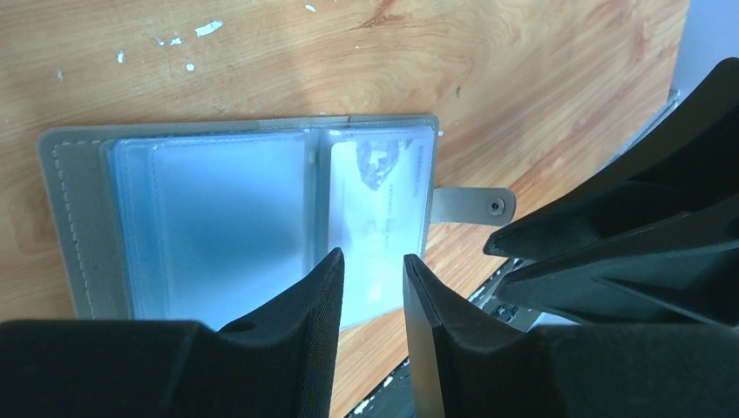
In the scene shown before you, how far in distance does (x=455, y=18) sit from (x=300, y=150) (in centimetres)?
11.2

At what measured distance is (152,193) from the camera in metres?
0.11

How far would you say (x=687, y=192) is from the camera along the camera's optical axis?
156 mm

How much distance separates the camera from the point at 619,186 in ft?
0.50

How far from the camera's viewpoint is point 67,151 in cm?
9.6

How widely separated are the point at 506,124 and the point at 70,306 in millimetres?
242

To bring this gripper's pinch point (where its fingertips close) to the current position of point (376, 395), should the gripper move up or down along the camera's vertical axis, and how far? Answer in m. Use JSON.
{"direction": "down", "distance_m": 0.099}

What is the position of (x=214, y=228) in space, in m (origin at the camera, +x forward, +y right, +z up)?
(0.123, -0.053, -0.005)

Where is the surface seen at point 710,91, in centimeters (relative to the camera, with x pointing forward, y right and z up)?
(14.5, 13.0, 4.8)

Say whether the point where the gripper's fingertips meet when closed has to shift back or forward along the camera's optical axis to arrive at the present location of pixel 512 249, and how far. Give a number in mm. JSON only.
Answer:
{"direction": "forward", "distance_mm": 26}

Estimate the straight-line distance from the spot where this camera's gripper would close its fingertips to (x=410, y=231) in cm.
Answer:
4.7

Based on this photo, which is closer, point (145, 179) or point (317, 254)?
point (145, 179)

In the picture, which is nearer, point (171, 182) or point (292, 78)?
point (171, 182)

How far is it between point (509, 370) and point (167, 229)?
10.6 centimetres

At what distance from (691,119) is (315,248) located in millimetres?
158

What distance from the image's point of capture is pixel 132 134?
0.345 ft

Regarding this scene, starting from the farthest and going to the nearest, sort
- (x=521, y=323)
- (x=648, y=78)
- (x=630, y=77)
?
(x=648, y=78) > (x=630, y=77) > (x=521, y=323)

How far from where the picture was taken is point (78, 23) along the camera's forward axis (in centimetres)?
9.5

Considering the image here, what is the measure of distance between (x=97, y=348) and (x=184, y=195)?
0.293ft

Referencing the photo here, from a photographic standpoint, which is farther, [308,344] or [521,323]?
[521,323]

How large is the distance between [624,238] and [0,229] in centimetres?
19.3

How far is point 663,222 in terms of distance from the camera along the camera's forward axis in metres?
0.13

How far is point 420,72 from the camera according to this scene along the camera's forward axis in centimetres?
18.2

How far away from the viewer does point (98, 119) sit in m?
0.10

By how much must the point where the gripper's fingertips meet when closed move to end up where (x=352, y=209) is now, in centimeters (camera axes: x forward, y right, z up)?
(1.3, -0.9, 2.0)

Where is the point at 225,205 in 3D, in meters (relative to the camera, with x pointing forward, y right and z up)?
(0.123, -0.050, 0.002)

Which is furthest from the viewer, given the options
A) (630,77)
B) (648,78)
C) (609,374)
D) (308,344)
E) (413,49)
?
(648,78)
